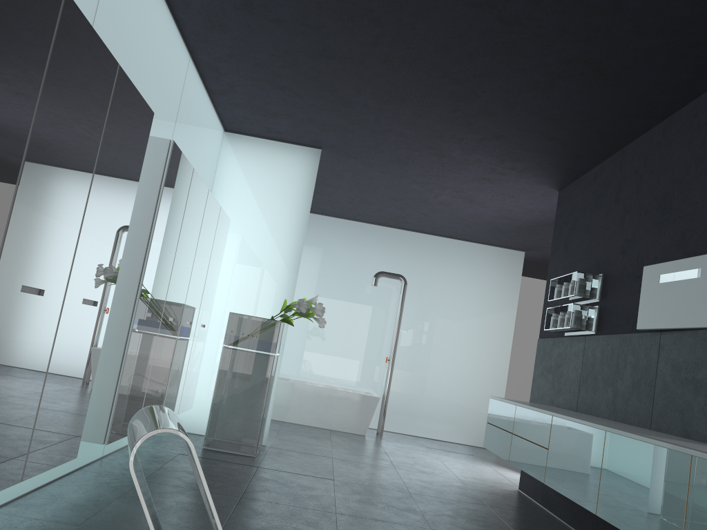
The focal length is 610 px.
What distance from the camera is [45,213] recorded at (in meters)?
2.79

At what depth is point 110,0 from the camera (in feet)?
13.0

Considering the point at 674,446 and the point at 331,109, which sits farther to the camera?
the point at 331,109

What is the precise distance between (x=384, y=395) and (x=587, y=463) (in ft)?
21.5

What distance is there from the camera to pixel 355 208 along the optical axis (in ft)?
35.1

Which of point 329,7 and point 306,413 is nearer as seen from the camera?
point 329,7

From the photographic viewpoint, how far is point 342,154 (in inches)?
313

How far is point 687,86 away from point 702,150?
533 mm

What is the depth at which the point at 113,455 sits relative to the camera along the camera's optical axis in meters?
5.54

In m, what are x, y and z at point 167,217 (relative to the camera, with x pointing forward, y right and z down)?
(4.66, -1.42, -0.47)

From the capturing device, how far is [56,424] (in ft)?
10.9

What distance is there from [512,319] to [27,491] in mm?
9183

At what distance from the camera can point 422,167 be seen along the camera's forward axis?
790 centimetres

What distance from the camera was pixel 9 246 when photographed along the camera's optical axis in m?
2.53

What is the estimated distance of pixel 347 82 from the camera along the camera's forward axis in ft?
19.1

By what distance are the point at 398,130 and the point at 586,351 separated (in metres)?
3.09

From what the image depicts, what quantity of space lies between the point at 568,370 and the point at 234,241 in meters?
4.21

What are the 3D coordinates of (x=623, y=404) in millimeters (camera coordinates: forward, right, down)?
(5247, 2317, 1078)

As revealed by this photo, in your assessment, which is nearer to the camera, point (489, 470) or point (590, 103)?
point (590, 103)

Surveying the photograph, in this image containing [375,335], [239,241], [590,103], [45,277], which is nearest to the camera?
[45,277]

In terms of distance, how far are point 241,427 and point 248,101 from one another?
140 inches

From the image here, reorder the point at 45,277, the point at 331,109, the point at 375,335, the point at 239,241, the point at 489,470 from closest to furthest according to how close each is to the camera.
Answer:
the point at 45,277 → the point at 331,109 → the point at 239,241 → the point at 489,470 → the point at 375,335

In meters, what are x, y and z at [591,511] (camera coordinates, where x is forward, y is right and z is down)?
(3.96, 1.54, 1.50)
